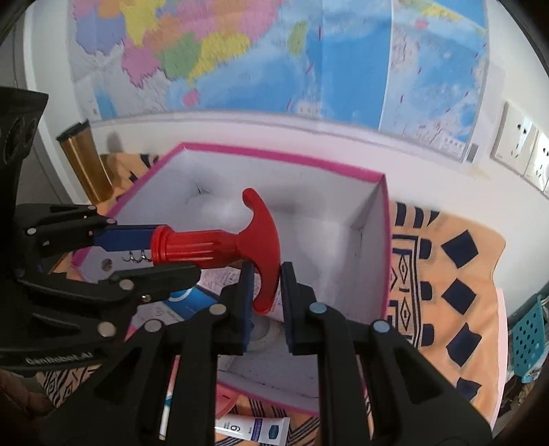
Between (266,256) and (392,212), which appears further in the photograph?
(392,212)

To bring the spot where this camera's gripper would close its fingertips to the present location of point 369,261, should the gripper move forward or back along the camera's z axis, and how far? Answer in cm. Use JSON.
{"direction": "forward", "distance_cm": 6.7}

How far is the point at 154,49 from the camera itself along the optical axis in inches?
9.09

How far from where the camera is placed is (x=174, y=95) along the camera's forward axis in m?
0.287

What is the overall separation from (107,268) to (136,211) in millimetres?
89

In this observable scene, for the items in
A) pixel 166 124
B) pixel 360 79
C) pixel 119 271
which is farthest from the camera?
pixel 166 124

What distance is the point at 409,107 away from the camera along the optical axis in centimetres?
18.0

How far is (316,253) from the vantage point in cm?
27.3

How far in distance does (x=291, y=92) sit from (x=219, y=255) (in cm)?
21.4

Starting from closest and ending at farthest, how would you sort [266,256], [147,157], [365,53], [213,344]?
[213,344]
[266,256]
[365,53]
[147,157]

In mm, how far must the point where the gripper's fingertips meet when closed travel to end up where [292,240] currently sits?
164

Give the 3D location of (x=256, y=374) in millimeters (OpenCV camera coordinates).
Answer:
(-10, 169, 176)

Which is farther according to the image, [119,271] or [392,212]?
[392,212]

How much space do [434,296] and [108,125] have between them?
2.519 feet

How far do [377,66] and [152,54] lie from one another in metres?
0.342

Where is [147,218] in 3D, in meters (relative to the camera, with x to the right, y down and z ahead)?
(-0.171, 0.005, 0.270)

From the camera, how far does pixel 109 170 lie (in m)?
0.443

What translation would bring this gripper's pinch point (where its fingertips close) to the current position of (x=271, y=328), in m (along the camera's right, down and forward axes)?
(0.005, 0.085, 0.074)

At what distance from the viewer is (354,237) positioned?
11.06 inches

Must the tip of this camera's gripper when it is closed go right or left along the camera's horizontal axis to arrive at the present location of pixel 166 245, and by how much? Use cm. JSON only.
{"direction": "left", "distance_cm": 6.5}

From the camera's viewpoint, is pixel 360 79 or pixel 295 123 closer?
pixel 360 79

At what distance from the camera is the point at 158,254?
121 mm

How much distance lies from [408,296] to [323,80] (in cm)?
29.3

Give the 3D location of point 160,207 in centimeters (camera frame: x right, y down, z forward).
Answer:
(-15.9, -1.1, 29.2)

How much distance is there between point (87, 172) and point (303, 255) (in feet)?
1.532

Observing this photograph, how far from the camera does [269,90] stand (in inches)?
9.34

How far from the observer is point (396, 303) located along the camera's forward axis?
0.706 ft
